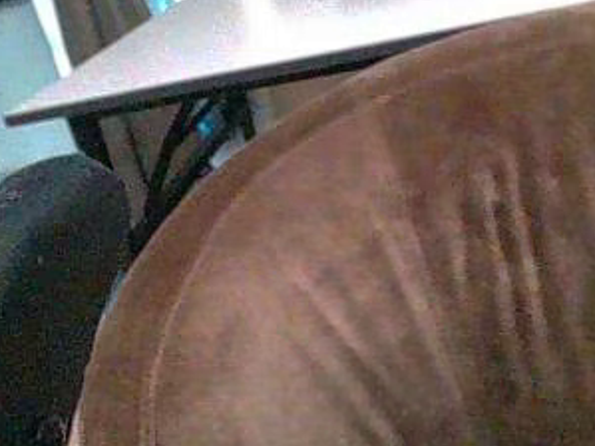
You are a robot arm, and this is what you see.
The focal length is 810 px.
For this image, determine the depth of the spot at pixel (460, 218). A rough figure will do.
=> around 68 centimetres
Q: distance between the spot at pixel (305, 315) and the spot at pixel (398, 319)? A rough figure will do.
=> around 8 centimetres
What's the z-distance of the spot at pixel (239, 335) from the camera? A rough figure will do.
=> around 64 centimetres
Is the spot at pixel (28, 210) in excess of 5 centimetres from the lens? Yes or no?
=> yes
